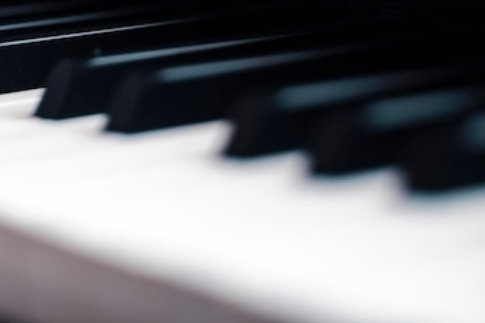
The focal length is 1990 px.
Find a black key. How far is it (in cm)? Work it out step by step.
Location: (261, 70)
Endpoints: (110, 109), (470, 39)
Apparent size = √((470 − 110)² + (109 − 39)²) = 367 px
Real size ≈ 7.5 cm
Distance = focal length × real size ÷ apparent size = 1990 × 7.5 ÷ 367 = 40.7 cm
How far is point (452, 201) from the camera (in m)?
0.343
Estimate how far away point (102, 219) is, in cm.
34.4
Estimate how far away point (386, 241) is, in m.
0.327
